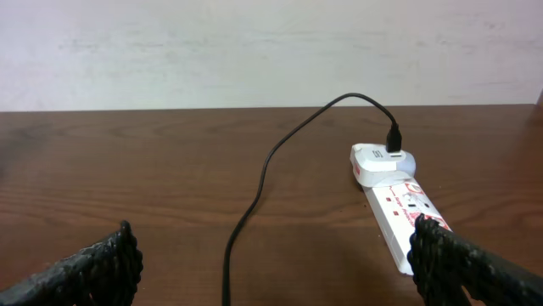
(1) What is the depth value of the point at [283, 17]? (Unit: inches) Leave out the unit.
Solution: 20.5
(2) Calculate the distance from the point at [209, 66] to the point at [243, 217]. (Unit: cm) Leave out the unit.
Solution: 36.5
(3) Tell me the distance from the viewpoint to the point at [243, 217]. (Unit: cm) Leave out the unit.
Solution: 32.6
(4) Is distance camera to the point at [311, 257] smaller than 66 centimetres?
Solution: yes
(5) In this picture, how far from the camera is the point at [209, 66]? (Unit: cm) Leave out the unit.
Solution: 57.2
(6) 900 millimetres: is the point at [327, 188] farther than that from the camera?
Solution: no
